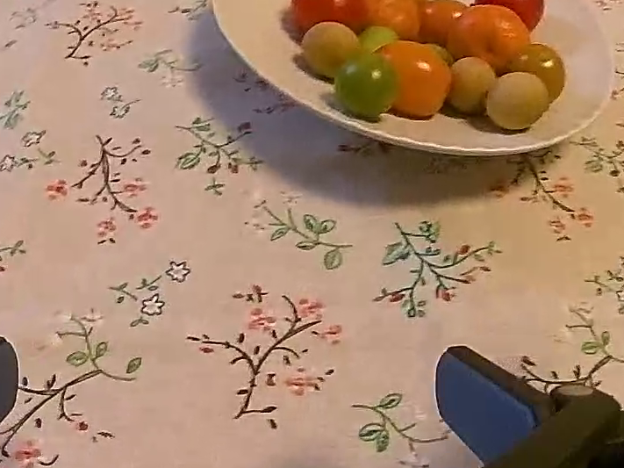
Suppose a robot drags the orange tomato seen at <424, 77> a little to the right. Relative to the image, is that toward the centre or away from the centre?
away from the centre

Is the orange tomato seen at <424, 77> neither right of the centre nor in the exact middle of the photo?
no

